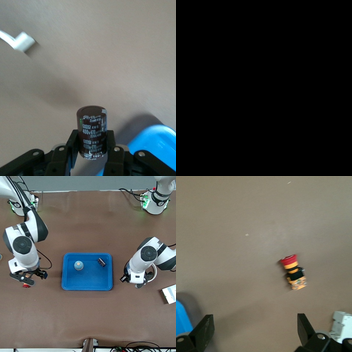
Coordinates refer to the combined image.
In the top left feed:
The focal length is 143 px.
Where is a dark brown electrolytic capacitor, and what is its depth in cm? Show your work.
Position in the image: (92, 125)
Opposite edges: (91, 105), (93, 159)
Apparent size = √((93 − 91)² + (159 − 105)²) = 54 px
True size ≈ 5.3 cm
Distance = focal length × true size ÷ apparent size = 143 × 5.3 ÷ 54 = 14.0 cm
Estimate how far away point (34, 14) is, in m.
0.203
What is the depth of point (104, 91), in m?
0.232
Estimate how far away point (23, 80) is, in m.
0.219
